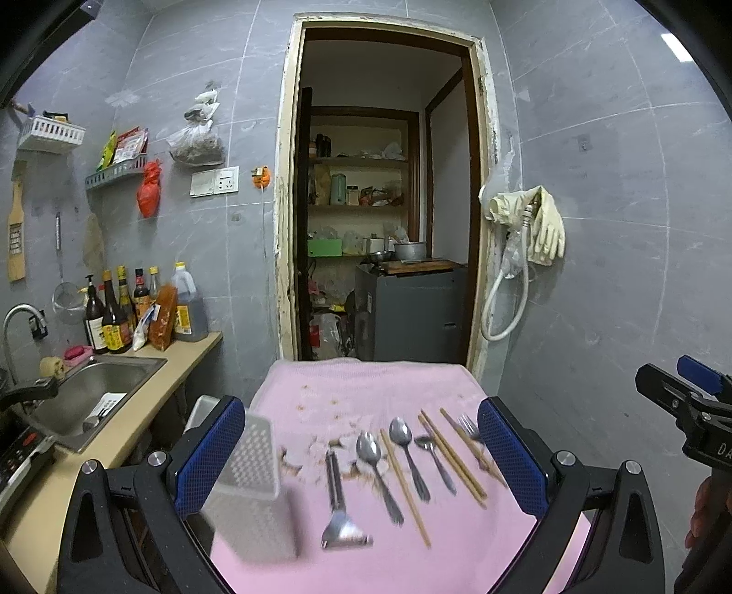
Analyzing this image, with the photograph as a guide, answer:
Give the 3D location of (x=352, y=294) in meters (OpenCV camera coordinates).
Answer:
(-0.066, -0.162, 1.898)

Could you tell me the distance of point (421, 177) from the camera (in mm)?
1904

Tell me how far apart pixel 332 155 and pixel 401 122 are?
0.618 metres

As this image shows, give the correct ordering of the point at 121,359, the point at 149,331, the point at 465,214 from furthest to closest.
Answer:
the point at 465,214
the point at 149,331
the point at 121,359

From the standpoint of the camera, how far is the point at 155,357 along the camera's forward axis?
0.662m

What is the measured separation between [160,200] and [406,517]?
1081mm

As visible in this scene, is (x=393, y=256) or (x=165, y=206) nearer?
(x=165, y=206)

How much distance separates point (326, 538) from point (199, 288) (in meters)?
0.845

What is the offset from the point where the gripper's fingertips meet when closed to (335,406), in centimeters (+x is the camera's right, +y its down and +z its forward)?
(-5.1, 13.4, 39.0)

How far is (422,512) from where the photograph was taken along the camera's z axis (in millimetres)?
295

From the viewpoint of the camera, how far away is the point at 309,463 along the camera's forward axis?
381 millimetres

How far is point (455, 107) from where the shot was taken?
1.253 metres

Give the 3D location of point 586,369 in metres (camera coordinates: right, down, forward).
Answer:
(0.626, 0.141, 0.592)

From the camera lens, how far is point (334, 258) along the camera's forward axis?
217.5 cm

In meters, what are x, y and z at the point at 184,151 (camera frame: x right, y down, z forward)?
(-0.533, -0.506, 0.610)

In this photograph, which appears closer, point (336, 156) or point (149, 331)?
point (149, 331)

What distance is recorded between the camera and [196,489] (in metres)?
0.062

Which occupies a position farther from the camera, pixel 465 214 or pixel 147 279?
pixel 465 214

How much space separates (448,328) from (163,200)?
4.535 feet

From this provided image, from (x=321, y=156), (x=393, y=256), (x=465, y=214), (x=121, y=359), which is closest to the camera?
(x=121, y=359)

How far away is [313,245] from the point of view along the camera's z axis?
195.5 cm

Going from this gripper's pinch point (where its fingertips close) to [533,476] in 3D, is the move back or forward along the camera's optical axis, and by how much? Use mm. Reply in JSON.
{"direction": "back", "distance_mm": 69}

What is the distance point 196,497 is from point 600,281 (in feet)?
2.773

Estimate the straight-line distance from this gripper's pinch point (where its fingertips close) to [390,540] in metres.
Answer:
0.260

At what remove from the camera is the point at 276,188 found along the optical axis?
0.781m

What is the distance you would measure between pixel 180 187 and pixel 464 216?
4.431 feet

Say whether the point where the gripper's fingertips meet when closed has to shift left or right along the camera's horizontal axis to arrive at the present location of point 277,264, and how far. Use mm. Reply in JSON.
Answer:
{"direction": "left", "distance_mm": 267}
